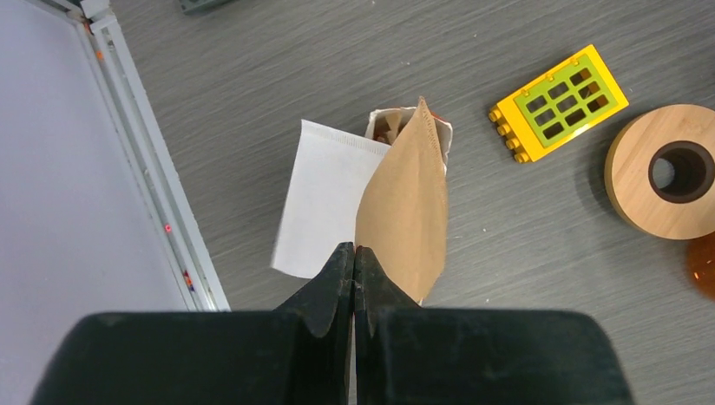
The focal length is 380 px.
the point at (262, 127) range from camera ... 16.1 inches
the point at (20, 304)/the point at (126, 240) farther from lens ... the point at (126, 240)
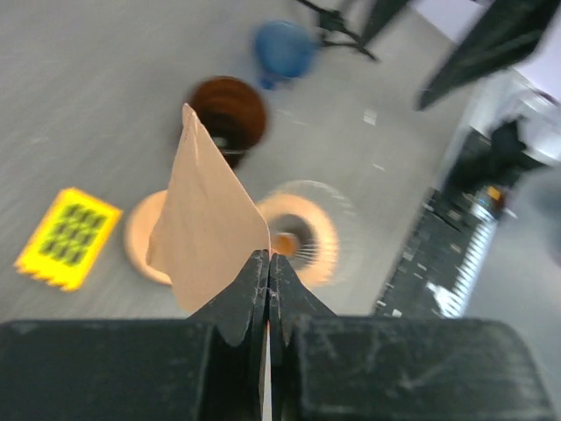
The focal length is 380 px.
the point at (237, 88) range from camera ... 19.3 inches
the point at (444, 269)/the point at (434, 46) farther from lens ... the point at (434, 46)
